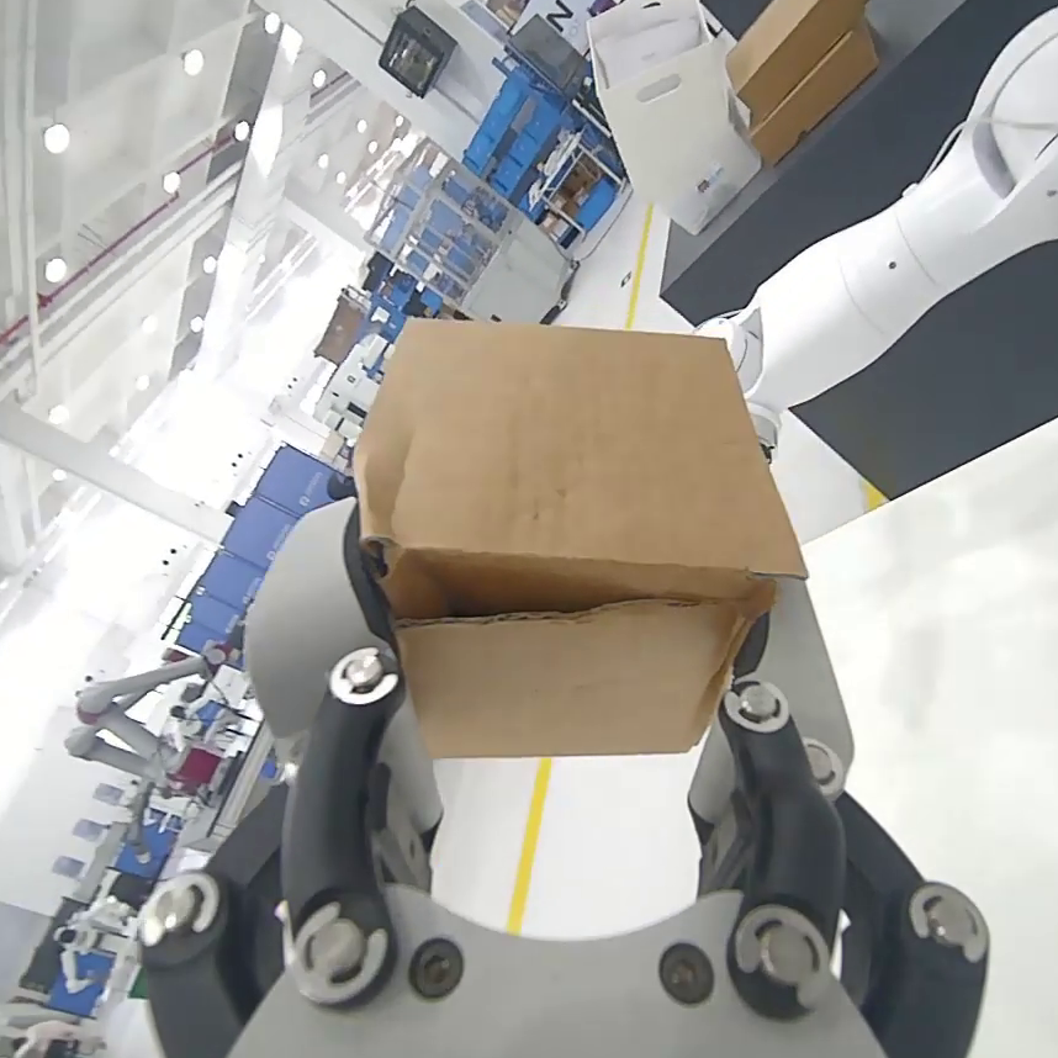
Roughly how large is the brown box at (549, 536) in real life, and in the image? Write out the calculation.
True size ≈ 7.5 cm
Edge pixels: (364, 541), (792, 531)
Size in the image = √((792 − 364)² + (541 − 531)²) = 428 px
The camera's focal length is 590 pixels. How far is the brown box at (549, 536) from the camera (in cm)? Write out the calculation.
Depth = focal length × true size ÷ size in the image = 590 × 7.5 ÷ 428 = 10.3 cm
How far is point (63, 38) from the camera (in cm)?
525.8
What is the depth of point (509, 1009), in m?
0.06
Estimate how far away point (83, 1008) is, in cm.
624.8
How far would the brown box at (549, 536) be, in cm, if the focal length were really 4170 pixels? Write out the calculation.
Depth = focal length × true size ÷ size in the image = 4170 × 7.5 ÷ 428 = 73.1 cm
